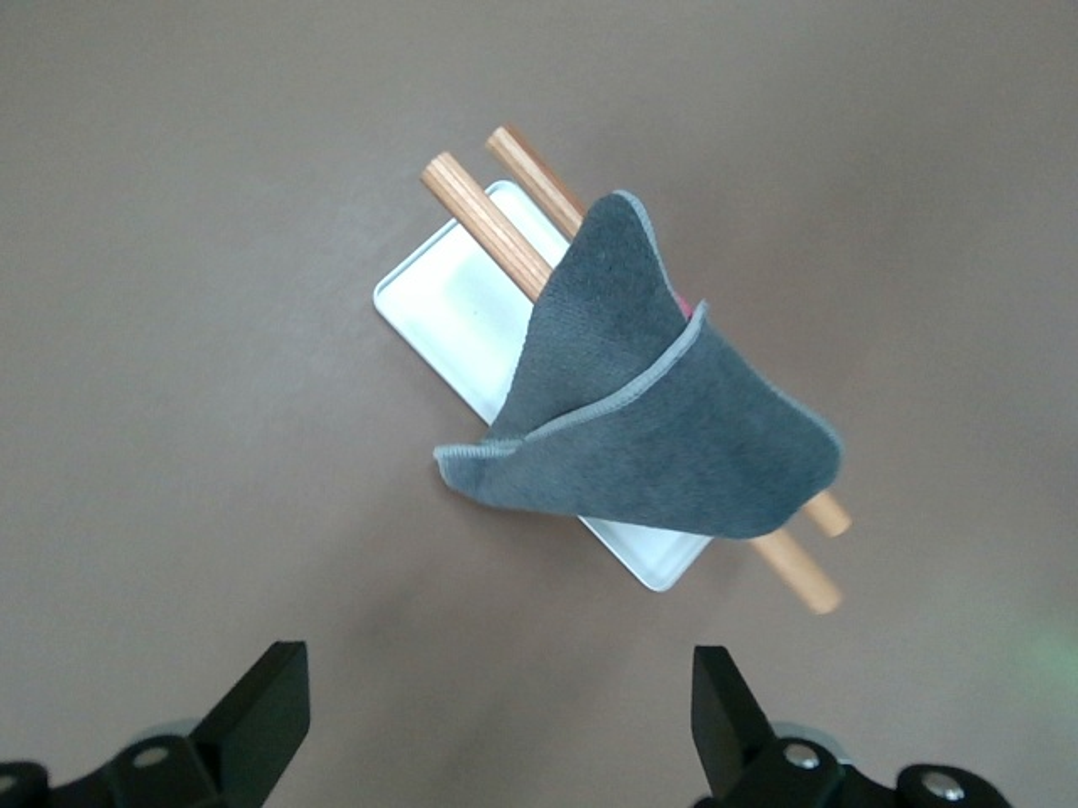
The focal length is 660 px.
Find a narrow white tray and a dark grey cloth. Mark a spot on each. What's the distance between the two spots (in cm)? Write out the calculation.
Narrow white tray: pixel (447, 298), depth ≈ 36.1 cm
Dark grey cloth: pixel (634, 419), depth ≈ 21.0 cm
Offset across the image ≈ 10.5 cm
Depth offset = 36.1 - 21.0 = 15.1 cm
Total distance = sqrt(offset across the image^2 + depth offset^2) = sqrt(10.5^2 + 15.1^2) = 18.4 cm
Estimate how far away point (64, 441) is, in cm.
30.8
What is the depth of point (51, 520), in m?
0.305
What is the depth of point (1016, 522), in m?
0.454
